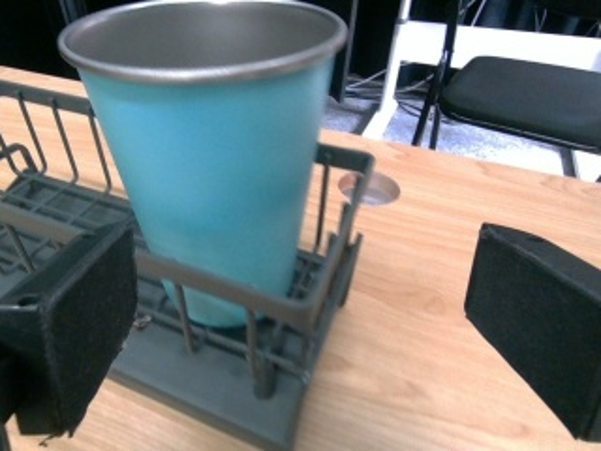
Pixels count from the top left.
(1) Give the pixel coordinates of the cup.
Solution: (215,160)
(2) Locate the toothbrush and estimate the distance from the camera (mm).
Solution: I can't answer that: there isn't a toothbrush in the photo.
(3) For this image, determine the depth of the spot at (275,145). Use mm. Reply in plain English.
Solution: Along the camera's viewing axis, the spot at (275,145) is 116 millimeters out.
